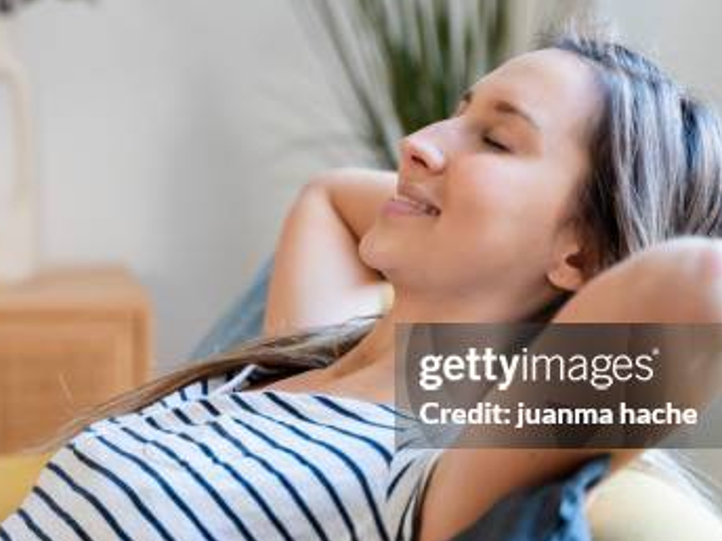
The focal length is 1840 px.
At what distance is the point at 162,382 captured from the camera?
5.89 ft

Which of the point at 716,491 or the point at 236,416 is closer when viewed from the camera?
the point at 236,416

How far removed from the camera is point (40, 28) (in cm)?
345

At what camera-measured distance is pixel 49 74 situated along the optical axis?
3458mm

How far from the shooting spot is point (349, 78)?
340cm

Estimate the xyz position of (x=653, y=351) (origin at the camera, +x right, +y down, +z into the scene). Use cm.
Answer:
(17, 5, 111)

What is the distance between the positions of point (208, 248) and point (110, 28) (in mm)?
462

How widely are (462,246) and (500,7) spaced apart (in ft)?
5.65

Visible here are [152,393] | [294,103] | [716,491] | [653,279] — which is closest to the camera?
[653,279]

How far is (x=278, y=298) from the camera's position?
6.60ft

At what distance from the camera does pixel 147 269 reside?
354 centimetres

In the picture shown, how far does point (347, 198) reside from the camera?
207 centimetres

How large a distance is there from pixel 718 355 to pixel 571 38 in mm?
623

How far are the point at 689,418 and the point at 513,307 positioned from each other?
0.46m

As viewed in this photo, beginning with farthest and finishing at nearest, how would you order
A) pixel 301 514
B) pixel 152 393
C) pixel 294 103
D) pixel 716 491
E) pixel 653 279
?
pixel 294 103, pixel 716 491, pixel 152 393, pixel 301 514, pixel 653 279

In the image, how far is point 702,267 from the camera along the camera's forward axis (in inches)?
41.6

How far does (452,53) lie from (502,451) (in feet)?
6.82

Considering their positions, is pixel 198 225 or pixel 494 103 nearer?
pixel 494 103

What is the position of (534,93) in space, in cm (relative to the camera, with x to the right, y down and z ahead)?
(14, -15, 155)

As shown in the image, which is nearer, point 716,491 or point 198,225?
point 716,491

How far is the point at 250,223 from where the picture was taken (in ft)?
11.7

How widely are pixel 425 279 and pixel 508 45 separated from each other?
188 centimetres

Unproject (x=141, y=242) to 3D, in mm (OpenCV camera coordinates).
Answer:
(-423, -55, 3529)
